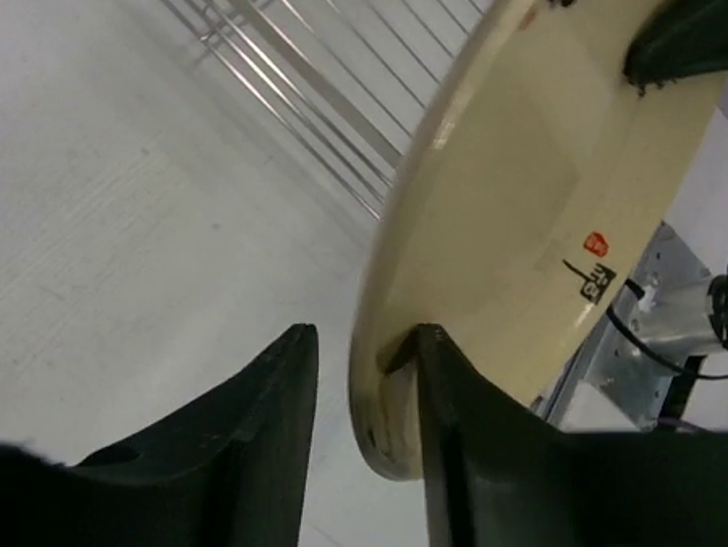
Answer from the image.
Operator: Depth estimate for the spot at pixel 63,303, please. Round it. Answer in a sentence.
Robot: I'd estimate 0.36 m.
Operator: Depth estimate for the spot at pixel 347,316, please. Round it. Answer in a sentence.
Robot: I'd estimate 0.44 m.
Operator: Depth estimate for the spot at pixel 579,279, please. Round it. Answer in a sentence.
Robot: I'd estimate 0.20 m.
